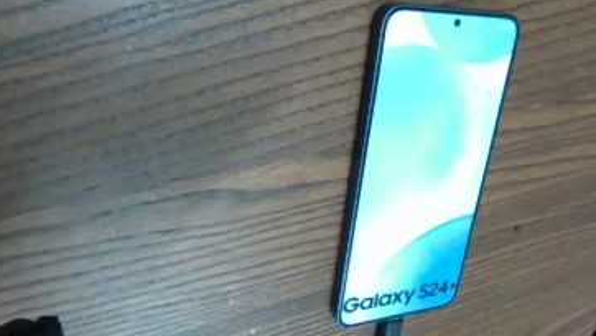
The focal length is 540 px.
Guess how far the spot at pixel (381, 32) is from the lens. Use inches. Maybe 8.5 in.
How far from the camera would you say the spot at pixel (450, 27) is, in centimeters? I'd estimate 22.6 cm.
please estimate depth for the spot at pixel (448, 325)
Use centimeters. It's about 31.7 cm away.
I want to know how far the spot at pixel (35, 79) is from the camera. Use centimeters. It's 17.6 cm away.
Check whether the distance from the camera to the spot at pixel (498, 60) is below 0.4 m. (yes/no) Yes
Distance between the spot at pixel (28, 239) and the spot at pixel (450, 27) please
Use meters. The distance is about 0.187 m.
